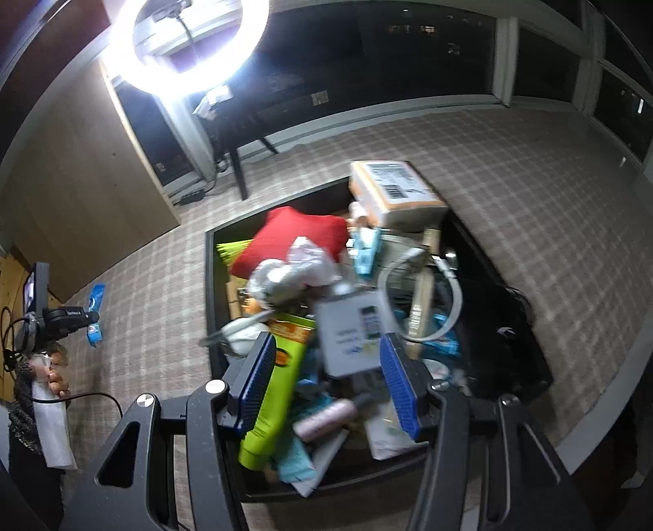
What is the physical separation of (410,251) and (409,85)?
1.770ft

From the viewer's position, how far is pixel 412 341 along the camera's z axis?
19.3 cm

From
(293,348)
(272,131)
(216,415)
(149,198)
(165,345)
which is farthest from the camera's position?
(272,131)

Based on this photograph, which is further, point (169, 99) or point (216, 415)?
point (169, 99)

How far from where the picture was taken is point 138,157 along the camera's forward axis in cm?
32.5

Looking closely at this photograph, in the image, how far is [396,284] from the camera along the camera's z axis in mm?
224

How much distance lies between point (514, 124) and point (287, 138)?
605mm

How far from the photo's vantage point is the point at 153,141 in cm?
40.6

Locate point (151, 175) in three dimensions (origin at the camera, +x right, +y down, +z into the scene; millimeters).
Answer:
(-329, -181, 360)

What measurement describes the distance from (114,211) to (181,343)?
0.33 metres

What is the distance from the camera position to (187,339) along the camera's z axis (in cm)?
30.4

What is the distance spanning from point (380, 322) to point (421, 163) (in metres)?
0.33

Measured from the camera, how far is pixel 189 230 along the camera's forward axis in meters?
0.42

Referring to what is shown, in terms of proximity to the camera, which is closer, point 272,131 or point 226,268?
point 226,268

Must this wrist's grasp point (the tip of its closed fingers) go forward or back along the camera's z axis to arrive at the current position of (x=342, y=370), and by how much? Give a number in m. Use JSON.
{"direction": "forward", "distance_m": 0.059}

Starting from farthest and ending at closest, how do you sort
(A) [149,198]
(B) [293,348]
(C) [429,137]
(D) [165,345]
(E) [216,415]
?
(C) [429,137] > (A) [149,198] > (D) [165,345] > (B) [293,348] > (E) [216,415]

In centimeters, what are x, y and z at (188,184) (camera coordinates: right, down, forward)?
(-32.8, -20.8, 50.5)

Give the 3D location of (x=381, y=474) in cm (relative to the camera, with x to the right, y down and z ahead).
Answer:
(4.5, 16.8, 15.5)

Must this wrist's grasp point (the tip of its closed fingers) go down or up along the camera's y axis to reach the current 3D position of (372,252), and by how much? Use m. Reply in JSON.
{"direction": "up", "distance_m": 0.054}

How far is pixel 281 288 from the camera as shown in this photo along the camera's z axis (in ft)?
0.70

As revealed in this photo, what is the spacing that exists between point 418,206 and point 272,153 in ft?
1.27

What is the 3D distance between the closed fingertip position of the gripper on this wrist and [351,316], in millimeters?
78

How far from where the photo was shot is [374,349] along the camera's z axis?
0.19m

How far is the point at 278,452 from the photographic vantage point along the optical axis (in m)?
0.18

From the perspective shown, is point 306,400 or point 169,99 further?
point 169,99

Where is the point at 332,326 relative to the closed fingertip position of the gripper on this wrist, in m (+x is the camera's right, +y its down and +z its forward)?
(0.004, 0.009, 0.073)

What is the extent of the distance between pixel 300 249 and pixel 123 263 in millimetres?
486
